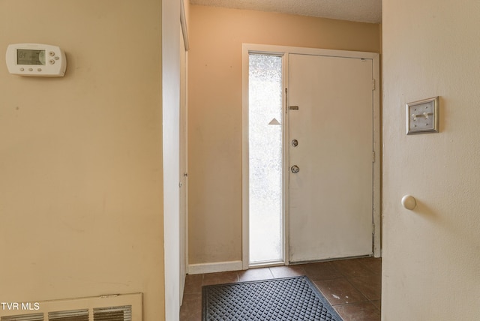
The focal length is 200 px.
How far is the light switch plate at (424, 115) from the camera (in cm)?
75.0
